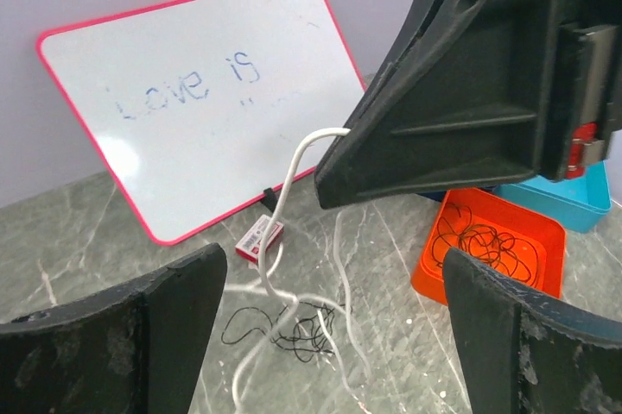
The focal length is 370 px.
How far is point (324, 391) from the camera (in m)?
0.427
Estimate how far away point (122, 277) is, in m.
0.484
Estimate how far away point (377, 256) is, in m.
0.552
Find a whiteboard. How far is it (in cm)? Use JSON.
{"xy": [199, 81], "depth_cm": 52.8}
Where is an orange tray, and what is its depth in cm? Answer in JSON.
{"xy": [498, 230], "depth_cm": 60.4}
